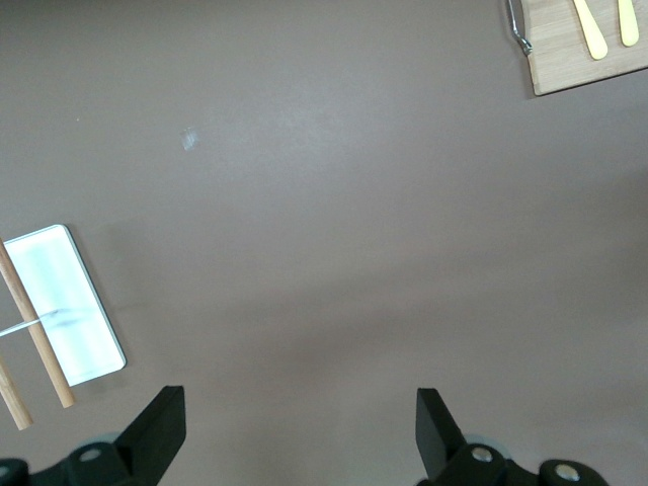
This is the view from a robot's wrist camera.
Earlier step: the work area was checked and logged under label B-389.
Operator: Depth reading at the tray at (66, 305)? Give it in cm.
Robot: 59.7
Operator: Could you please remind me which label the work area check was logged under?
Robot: Label B-389
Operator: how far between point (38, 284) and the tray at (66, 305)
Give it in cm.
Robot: 5.1
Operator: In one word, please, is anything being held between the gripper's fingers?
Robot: No
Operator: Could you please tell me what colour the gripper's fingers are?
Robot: The gripper's fingers are black.
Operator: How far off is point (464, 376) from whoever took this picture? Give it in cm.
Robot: 63.5
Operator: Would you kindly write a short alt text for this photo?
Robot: A two-fingered robot gripper is above a plain surface, with a pale rectangular item and wooden rods at the left and part of a wooden board at the top right.
